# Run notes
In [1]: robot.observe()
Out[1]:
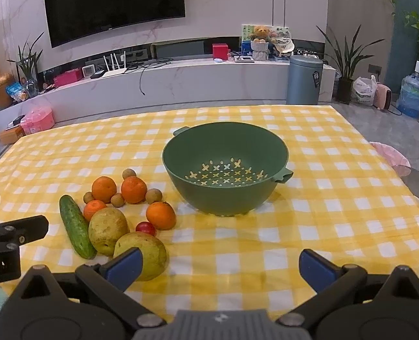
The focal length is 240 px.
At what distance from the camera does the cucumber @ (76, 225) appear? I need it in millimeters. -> 326
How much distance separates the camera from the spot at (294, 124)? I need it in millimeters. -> 621
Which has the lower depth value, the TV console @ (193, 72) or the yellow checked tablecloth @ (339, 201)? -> yellow checked tablecloth
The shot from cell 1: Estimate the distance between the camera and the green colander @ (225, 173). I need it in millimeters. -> 467
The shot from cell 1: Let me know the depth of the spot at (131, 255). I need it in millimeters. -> 118
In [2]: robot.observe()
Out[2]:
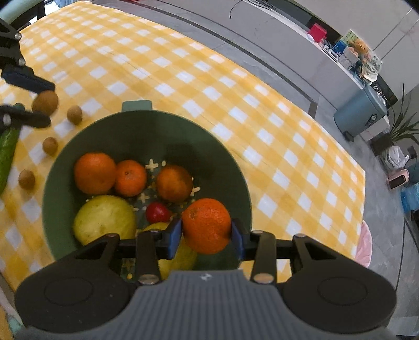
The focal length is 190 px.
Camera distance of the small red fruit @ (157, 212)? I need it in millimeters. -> 211
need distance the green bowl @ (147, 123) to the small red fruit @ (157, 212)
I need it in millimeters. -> 99
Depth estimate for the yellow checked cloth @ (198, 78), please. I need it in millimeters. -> 344
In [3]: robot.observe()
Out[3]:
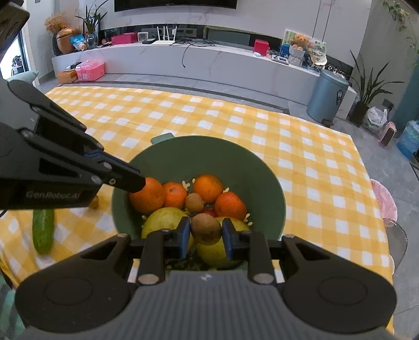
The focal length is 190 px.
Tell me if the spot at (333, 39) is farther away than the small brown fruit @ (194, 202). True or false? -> true
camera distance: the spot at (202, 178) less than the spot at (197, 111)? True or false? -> true
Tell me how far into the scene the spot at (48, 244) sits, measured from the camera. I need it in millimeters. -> 204
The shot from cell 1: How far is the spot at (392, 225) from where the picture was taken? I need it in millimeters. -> 323
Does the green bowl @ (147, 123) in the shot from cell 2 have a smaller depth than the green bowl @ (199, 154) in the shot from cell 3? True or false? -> true
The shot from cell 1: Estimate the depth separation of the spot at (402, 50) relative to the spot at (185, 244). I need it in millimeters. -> 1344
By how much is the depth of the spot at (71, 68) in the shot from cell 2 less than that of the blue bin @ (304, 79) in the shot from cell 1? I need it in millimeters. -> 1267
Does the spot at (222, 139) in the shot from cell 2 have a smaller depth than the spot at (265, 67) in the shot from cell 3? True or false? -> true
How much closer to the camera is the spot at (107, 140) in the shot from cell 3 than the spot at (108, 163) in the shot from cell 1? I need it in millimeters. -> 143
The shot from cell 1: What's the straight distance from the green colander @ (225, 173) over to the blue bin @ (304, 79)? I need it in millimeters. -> 1403
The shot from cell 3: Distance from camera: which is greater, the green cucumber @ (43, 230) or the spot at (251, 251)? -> green cucumber @ (43, 230)
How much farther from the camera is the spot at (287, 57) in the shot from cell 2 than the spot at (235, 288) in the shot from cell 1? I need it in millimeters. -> 939
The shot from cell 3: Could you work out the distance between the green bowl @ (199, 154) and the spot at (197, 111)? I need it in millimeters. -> 225
